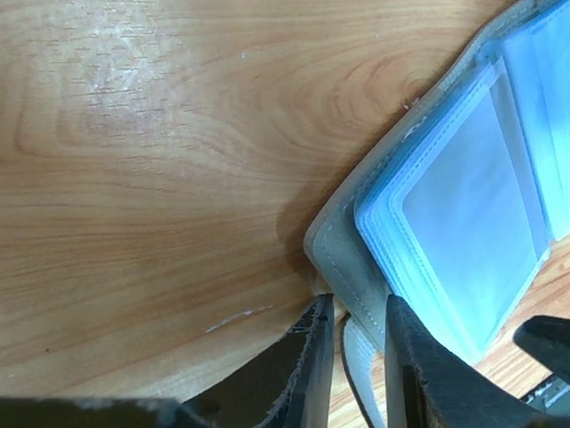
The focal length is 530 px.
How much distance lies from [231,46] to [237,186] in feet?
0.099

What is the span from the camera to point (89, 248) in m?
0.110

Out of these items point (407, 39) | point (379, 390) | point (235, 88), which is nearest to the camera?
point (235, 88)

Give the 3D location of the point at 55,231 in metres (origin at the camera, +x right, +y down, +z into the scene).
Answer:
(-0.042, 0.004, 0.105)

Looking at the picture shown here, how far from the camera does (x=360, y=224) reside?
0.130 m

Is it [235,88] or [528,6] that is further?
[528,6]

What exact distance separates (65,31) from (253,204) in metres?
0.051

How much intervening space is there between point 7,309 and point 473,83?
0.122 meters

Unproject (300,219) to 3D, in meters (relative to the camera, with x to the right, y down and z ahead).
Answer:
(0.005, 0.001, 0.136)

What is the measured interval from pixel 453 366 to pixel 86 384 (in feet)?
0.258

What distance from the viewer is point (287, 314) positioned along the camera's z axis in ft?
0.473

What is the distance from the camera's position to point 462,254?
15.5cm

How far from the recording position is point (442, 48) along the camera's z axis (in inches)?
5.65

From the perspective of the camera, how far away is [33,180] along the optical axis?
0.330 feet

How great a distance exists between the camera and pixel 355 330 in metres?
0.155

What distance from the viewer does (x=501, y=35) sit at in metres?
0.144

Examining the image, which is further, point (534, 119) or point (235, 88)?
point (534, 119)

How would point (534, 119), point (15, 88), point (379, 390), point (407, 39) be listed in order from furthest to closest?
point (379, 390) > point (534, 119) > point (407, 39) > point (15, 88)

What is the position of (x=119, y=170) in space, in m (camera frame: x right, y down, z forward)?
(-0.031, -0.008, 0.108)

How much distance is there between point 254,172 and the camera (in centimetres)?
12.4

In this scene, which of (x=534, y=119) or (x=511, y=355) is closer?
(x=534, y=119)

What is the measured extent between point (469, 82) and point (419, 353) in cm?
8.2

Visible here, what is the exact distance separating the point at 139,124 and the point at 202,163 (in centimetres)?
1.6
